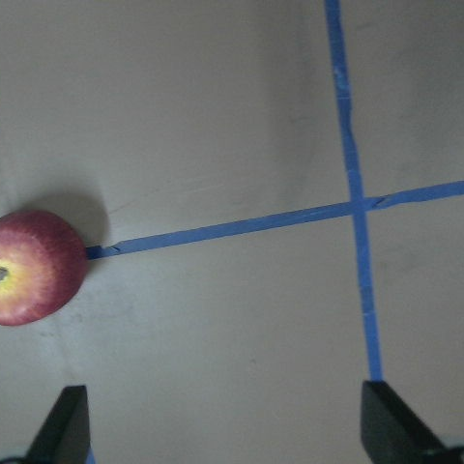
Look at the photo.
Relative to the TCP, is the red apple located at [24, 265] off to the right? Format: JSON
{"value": false}
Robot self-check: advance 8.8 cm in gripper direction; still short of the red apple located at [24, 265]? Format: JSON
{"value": true}
